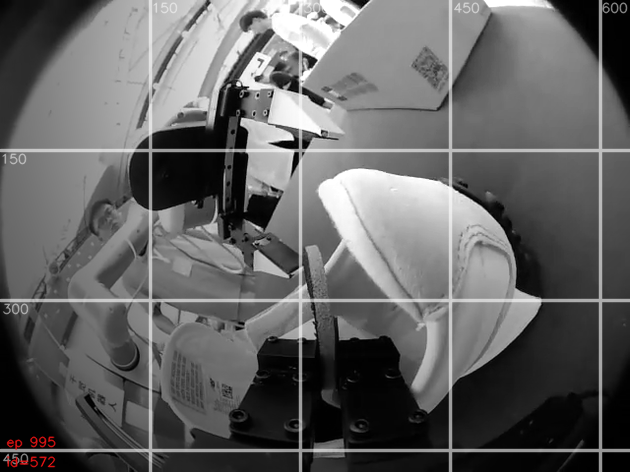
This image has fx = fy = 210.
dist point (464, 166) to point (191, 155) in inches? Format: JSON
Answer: {"value_in": 9.0}
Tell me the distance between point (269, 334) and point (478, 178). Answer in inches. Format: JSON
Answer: {"value_in": 7.5}
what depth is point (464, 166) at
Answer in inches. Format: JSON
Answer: {"value_in": 5.7}
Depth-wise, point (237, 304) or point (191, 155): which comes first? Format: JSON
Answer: {"value": "point (191, 155)"}
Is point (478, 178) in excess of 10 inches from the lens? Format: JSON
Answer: {"value": false}
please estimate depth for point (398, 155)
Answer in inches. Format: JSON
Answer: {"value_in": 9.2}
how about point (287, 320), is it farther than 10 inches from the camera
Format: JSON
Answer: {"value": false}
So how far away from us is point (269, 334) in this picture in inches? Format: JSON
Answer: {"value_in": 4.4}
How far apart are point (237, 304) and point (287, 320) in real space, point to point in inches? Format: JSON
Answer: {"value_in": 36.4}
